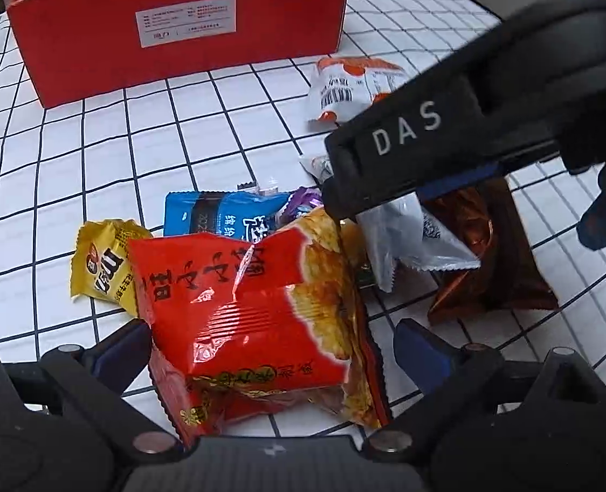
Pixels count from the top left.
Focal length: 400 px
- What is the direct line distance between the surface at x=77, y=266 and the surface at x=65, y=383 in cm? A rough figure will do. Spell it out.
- Thirteen centimetres.
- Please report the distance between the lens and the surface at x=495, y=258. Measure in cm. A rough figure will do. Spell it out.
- Nineteen centimetres.
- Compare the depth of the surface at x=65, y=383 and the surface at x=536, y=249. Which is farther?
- The surface at x=536, y=249.
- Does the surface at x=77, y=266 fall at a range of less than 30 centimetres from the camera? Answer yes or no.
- Yes.
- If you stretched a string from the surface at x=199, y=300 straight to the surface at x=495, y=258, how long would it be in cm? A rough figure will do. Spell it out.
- Fourteen centimetres.
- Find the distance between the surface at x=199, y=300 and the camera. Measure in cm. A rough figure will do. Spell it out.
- Fourteen centimetres.
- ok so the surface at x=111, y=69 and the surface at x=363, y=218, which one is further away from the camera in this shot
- The surface at x=111, y=69.
